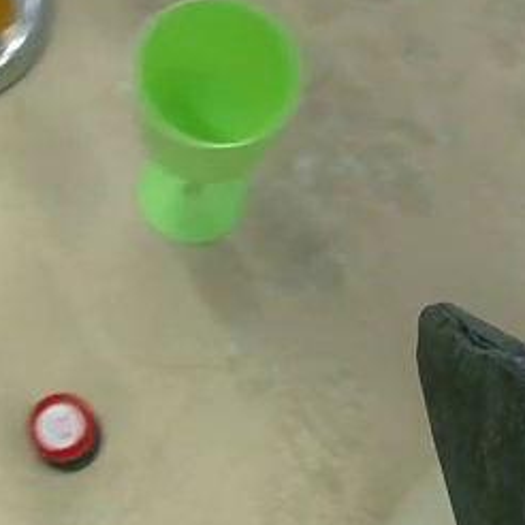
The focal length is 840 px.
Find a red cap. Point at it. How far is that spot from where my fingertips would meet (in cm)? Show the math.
Where the fingertips would meet: at (170, 318), depth ≈ 15.0 cm
Red cap: at (65, 432), depth ≈ 44.0 cm
Forward = object depth - fingertip depth = 44.0 - 15.0 = 29.0 cm
Right of the fingertips ≈ -5.7 cm
Down from the fingertips ≈ 9.1 cm
Straight-line distance = √(forward² + right² + down²) = √(29.0² + (-5.7)² + 9.1²) = 30.9 cm
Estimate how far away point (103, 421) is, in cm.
51.6
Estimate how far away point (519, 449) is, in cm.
10.6
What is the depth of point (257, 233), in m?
0.56
